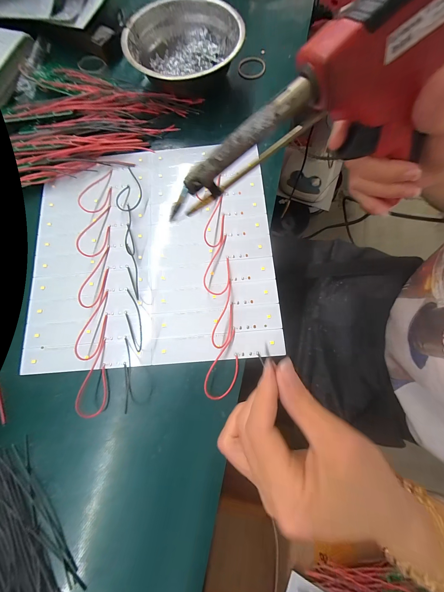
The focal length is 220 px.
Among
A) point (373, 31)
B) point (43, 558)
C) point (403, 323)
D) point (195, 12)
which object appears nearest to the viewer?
point (373, 31)

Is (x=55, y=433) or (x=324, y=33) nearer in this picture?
(x=324, y=33)

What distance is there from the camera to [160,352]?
20.1 centimetres

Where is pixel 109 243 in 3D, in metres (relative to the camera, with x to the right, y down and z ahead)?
(-0.115, -0.054, 0.228)

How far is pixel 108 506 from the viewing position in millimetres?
177

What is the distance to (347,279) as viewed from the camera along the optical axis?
13.24 inches

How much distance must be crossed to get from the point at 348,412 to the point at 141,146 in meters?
0.429

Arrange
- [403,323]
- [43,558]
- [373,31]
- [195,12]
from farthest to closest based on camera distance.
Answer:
[195,12], [403,323], [43,558], [373,31]

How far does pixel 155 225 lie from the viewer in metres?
0.232

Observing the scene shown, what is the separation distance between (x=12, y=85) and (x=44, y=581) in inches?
19.91

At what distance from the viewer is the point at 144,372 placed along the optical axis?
0.649ft

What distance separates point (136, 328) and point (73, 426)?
0.097 m

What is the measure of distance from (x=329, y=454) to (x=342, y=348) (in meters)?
0.208

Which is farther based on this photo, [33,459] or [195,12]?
[195,12]

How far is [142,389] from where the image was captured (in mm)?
196

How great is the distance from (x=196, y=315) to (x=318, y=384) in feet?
0.770

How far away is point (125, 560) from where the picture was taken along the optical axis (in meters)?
0.170

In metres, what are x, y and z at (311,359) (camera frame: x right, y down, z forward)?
(0.134, 0.095, 0.334)

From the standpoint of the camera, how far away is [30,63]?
0.281m

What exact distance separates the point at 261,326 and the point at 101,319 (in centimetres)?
15.0

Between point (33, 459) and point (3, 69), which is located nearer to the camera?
point (33, 459)

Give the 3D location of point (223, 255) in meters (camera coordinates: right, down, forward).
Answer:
(0.002, -0.040, 0.218)

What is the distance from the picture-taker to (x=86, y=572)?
0.546 ft
